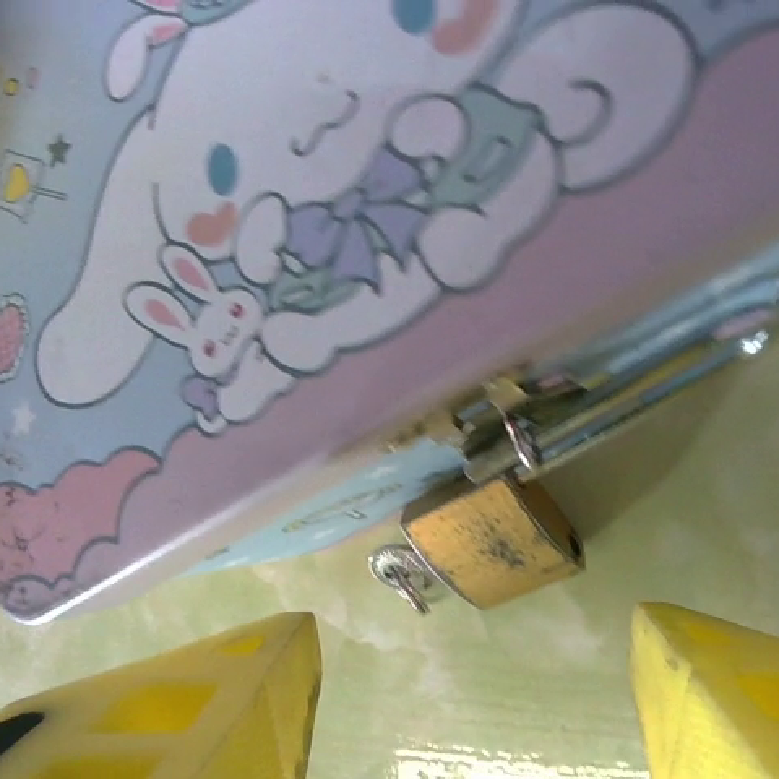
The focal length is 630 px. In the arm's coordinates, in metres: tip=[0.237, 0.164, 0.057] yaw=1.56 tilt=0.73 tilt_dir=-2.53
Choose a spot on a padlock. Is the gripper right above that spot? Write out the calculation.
Padlock: at (490, 541)
Where the gripper would land: (576, 588)
Gap right in the image ≈ -0.005 m
Gap up in the image ≈ 0.013 m
Image right, in the arm's axes = (cos(yaw), sin(yaw)) = (cos(1.56), sin(1.56)) = (0.011, 1.000)
Image up, in the arm's axes = (-sin(yaw), cos(yaw)) = (-1.000, 0.011)
Move = gap right * image right + gap up * image up = -0.005 * (0.011, 1.000) + 0.013 * (-1.000, 0.011) = (-0.013, -0.005) m
New position = tip + move = (0.237, 0.164) + (-0.013, -0.005) = (0.224, 0.159) m
Length of the move = sqrt((-0.013)^2 + (-0.005)^2) = 0.014 m
Lined up (within 0.02 m)? 0.014 < 0.02, so yes
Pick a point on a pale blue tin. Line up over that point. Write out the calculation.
Pale blue tin: at (427, 195)
Where the gripper would land: (576, 588)
Gap right in the image ≈ 0.008 m, after correcting for the viewing angle (in raw pixels, the point is left of the landing spot)
Gap up in the image ≈ 0.056 m
Image right, in the arm's axes = (cos(yaw), sin(yaw)) = (cos(1.56), sin(1.56)) = (0.011, 1.000)
Image up, in the arm's axes = (-sin(yaw), cos(yaw)) = (-1.000, 0.011)
Move = gap right * image right + gap up * image up = 0.008 * (0.011, 1.000) + 0.056 * (-1.000, 0.011) = (-0.056, 0.009) m
New position = tip + move = (0.237, 0.164) + (-0.056, 0.009) = (0.181, 0.173) m
Length of the move = sqrt((-0.056)^2 + 0.009^2) = 0.057 m
Lined up to begin with (within 0.02 m)? 0.057 >= 0.02, so no
